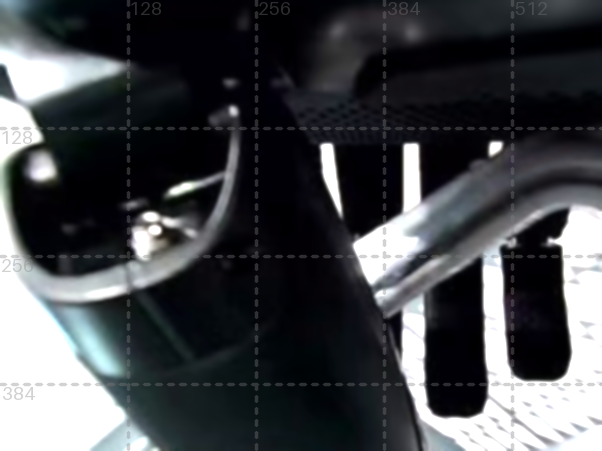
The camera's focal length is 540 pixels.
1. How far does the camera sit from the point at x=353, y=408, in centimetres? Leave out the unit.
6.4
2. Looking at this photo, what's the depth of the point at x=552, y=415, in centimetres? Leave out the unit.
35.1
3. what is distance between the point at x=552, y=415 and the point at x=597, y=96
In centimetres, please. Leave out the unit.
35.0
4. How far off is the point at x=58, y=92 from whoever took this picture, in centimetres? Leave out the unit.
5.9
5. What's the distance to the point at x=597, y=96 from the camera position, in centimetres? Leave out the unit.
7.0
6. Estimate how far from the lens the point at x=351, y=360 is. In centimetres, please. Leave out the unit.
6.3
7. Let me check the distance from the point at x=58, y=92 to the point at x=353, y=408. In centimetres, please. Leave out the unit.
4.5
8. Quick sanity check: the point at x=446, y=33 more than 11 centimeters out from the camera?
no
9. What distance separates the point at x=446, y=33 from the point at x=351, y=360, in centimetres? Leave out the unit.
3.7
